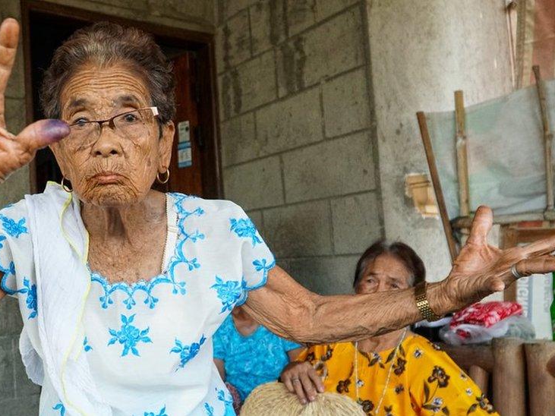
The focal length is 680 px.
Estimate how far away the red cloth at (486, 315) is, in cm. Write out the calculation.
Endpoints: (451, 320), (523, 310)
Real span ≈ 28.5 cm
Apparent span = √((523 − 451)² + (320 − 310)²) = 73 px
Depth = focal length × real span ÷ apparent span = 680 × 28.5 ÷ 73 = 265.5 cm
